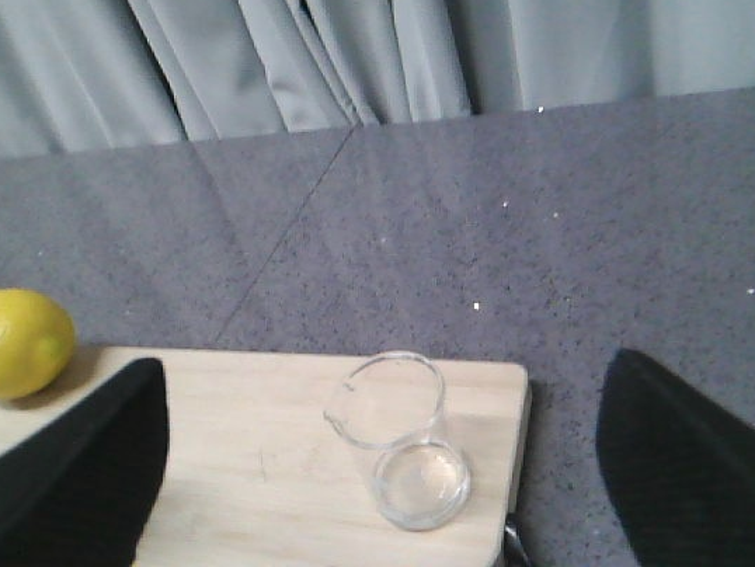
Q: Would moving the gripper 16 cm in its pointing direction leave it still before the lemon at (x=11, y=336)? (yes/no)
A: yes
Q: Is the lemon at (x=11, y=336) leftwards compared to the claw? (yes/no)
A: yes
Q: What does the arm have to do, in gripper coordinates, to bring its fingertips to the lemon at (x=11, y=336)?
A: left: 21.8 cm, down: 13.6 cm, forward: 25.7 cm
